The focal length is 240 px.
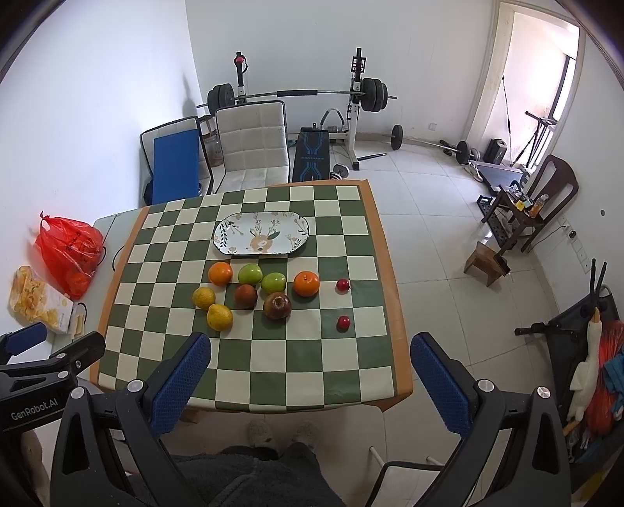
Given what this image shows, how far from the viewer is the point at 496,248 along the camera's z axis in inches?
62.34

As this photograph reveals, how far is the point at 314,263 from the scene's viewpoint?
0.638m

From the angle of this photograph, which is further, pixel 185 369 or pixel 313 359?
pixel 313 359

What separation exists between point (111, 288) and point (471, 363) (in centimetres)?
176.7

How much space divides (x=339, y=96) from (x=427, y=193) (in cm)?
125.2

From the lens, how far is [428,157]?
7.443 ft

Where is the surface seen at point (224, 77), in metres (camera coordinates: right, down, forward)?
(-0.817, -1.775, 1.657)

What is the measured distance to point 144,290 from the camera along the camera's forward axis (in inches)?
23.17

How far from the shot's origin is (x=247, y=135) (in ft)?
3.945

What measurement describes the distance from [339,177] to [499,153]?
90.47 inches

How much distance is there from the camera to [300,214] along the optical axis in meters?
0.736

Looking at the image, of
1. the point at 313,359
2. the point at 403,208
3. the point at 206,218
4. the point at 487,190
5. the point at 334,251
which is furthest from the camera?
the point at 487,190

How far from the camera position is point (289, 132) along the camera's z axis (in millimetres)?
2233

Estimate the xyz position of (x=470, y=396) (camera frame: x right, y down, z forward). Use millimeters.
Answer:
(58, 48, 63)

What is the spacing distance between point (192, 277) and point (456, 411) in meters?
0.671

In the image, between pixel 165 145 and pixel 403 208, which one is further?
pixel 403 208

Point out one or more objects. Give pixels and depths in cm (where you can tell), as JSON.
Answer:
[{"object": "padded chair", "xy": [252, 144], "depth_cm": 124.9}, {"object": "snack box", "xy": [43, 302]}, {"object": "green-and-cream checked tablecloth", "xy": [273, 371], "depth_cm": 48.6}, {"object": "oval plate", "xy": [260, 233], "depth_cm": 68.7}, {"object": "red plastic bag", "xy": [70, 250]}]

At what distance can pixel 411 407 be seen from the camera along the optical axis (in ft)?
3.291
